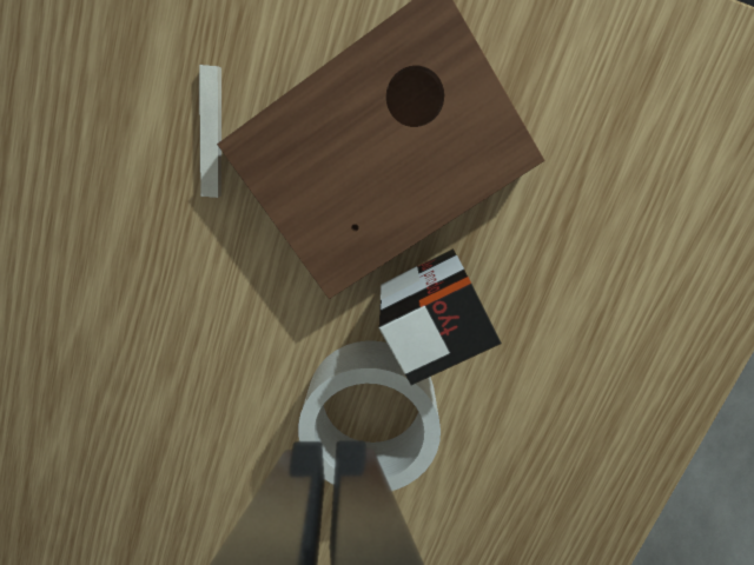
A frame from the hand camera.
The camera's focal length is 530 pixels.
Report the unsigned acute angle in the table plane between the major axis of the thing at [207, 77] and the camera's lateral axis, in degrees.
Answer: 85°
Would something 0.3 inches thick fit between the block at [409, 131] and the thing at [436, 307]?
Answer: yes
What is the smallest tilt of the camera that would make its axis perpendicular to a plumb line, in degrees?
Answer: 74°
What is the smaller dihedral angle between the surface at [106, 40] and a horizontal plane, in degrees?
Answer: 0°
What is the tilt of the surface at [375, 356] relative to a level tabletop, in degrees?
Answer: 90°
